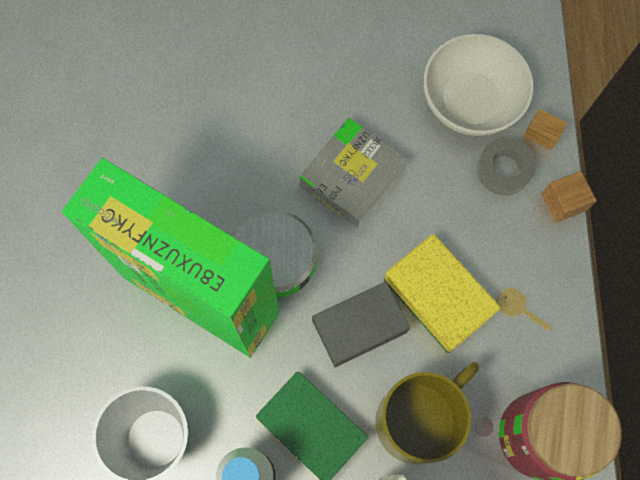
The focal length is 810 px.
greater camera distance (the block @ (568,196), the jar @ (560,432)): the block
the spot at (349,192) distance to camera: 83.1 cm
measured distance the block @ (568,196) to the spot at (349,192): 22.3 cm
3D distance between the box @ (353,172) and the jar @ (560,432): 32.6 cm
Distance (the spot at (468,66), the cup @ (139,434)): 52.2 cm
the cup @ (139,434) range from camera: 78.5 cm
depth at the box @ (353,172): 83.8 cm
